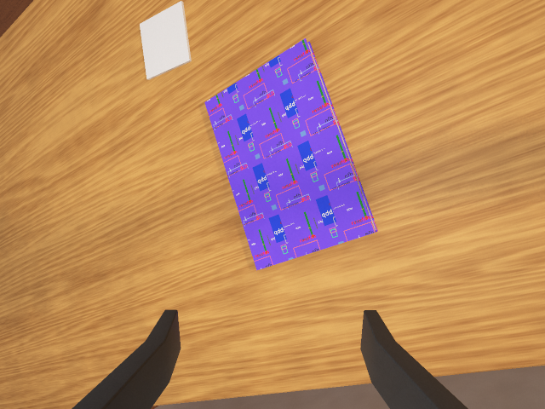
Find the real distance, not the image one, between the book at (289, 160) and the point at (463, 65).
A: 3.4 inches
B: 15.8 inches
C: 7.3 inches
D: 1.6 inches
C
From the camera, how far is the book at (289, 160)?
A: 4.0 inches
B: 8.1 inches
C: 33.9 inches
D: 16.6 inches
D
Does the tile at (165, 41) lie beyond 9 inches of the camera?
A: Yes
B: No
A
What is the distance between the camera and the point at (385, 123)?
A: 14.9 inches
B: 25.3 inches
A
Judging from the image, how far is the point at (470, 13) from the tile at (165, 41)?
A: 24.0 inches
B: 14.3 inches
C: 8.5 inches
B
